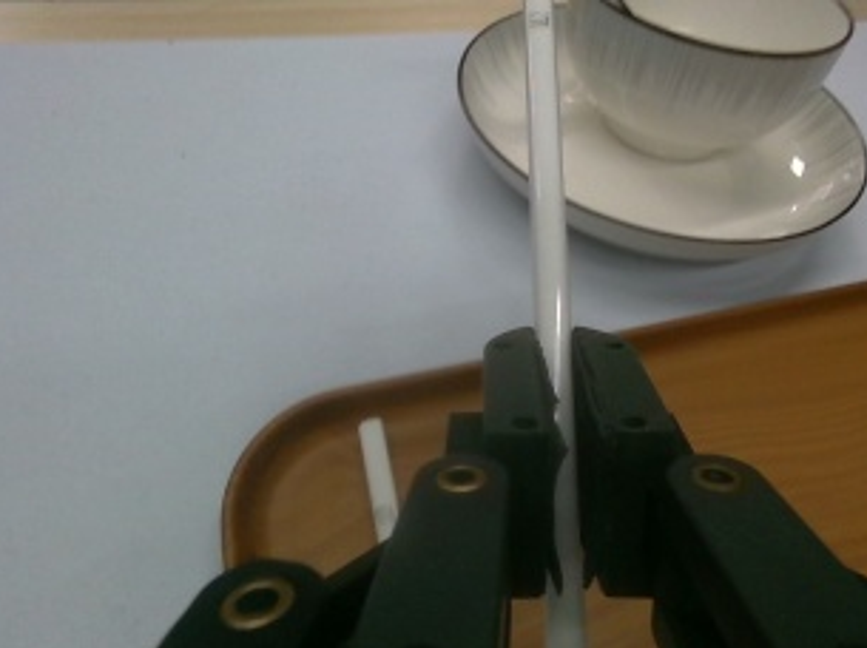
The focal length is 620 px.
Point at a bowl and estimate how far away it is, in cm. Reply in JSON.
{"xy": [709, 66], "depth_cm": 21.6}
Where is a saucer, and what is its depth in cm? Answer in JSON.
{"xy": [746, 200], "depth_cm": 26.9}
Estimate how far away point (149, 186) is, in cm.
24.0
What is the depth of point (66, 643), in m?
0.141
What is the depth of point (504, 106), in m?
0.285
